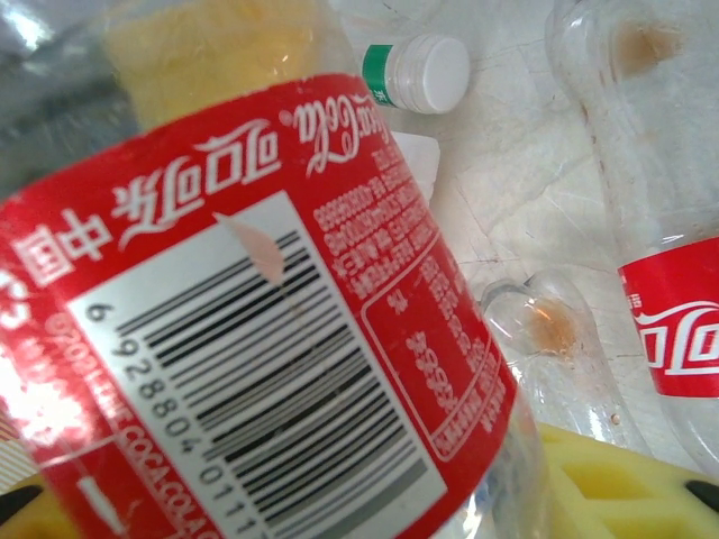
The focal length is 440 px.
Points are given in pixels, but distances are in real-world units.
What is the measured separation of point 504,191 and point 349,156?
201 mm

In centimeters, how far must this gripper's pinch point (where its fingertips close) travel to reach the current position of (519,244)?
17.3

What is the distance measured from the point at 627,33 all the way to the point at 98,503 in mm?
254

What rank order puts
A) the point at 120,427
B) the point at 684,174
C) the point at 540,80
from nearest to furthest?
the point at 120,427 → the point at 684,174 → the point at 540,80

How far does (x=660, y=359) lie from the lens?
5.69 inches

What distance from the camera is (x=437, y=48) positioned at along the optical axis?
0.736 feet

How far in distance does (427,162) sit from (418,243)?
18.6 centimetres

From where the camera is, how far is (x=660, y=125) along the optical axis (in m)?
0.190

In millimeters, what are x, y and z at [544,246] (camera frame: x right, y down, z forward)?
(97, -13, 225)

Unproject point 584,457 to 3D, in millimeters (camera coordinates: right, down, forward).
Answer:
(37, 30, 70)

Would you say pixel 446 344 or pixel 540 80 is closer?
pixel 446 344

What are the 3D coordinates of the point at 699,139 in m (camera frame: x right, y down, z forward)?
(0.142, -0.054, 0.180)

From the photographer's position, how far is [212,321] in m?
0.050

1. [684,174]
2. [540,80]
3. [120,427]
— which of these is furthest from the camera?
[540,80]

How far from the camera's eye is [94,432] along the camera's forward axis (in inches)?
1.85

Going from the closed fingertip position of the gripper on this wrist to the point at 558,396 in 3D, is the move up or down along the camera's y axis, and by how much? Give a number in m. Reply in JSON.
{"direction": "down", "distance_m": 0.027}

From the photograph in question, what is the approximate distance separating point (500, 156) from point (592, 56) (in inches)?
2.44

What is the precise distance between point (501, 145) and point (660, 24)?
83 millimetres

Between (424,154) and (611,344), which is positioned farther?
(424,154)

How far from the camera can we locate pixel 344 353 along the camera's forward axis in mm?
55

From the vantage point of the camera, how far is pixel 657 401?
0.187m

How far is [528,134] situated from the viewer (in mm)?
232

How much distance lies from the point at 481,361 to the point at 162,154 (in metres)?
0.052

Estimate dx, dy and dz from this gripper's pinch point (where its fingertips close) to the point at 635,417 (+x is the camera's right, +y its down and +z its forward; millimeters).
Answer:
(122, 29, 100)

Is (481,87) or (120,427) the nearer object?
(120,427)

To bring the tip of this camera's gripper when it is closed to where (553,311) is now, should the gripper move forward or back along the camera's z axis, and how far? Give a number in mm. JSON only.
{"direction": "forward", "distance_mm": 127}

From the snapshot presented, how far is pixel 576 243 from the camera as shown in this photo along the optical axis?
0.213 meters
